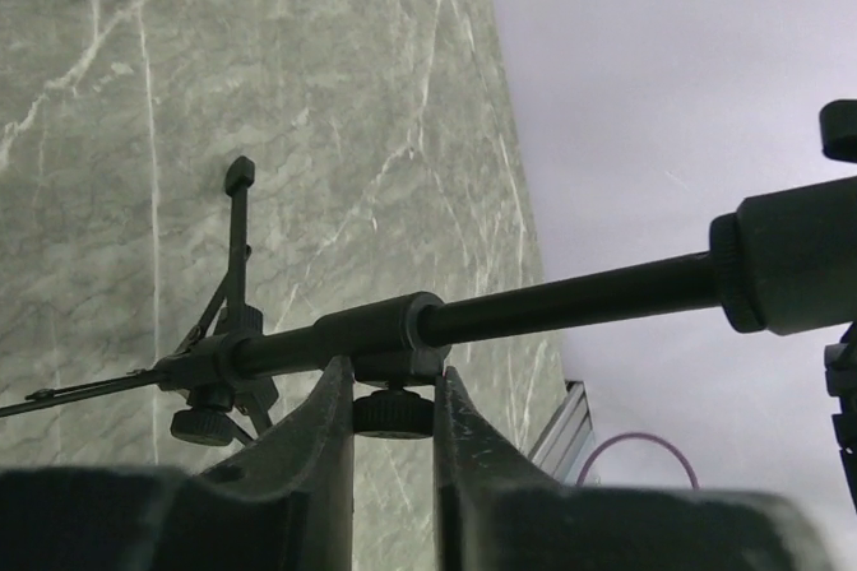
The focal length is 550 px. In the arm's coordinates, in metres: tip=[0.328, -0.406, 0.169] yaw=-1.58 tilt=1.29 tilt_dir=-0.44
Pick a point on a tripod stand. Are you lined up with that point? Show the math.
Tripod stand: at (838, 251)
Spot straight below the gripper: (249, 377)
Error right in the picture ≈ -0.004 m
Error up in the picture ≈ 0.019 m
Picture right, in the arm's axes = (cos(yaw), sin(yaw)) = (cos(-1.58), sin(-1.58)) = (-0.009, -1.000)
Picture up, in the arm's axes = (-sin(yaw), cos(yaw)) = (1.000, -0.009)
Move = error right × picture right + error up × picture up = -0.004 × (-0.009, -1.000) + 0.019 × (1.000, -0.009) = (0.019, 0.004) m
New position = tip + move = (0.328, -0.406) + (0.019, 0.004) = (0.347, -0.402) m
Length of the move = √(0.019² + 0.004²) = 0.019 m
Lined up (within 0.02 m)? 0.019 < 0.02, so yes
